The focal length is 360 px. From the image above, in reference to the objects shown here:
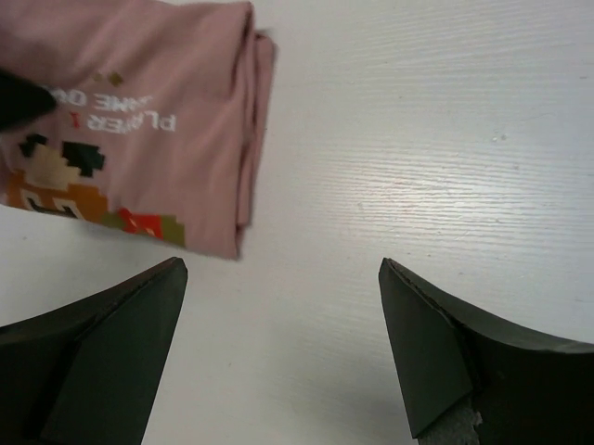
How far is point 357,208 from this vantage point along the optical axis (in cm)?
27.9

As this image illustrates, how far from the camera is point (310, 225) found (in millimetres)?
293

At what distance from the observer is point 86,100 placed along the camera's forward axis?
0.968 ft

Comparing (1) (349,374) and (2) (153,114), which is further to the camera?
(2) (153,114)

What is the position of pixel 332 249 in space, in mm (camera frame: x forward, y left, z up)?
(283, -28, -17)

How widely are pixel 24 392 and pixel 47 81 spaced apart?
0.309 m

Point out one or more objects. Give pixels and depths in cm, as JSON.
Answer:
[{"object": "pink shirt", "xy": [159, 103], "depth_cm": 30.1}]

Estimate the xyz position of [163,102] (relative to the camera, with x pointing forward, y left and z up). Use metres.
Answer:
(0.302, 0.112, 0.105)

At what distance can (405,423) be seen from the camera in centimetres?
24.6

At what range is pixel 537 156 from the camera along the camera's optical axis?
0.233 meters

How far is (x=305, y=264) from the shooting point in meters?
0.291

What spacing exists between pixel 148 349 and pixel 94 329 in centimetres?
3.4

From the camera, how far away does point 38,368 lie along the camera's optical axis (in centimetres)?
6.6

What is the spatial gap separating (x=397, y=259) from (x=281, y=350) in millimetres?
117

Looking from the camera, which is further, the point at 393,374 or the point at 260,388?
the point at 260,388

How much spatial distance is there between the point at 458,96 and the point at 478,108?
1.7cm

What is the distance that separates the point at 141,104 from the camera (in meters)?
0.300

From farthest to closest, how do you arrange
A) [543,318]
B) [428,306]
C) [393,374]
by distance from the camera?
1. [393,374]
2. [543,318]
3. [428,306]
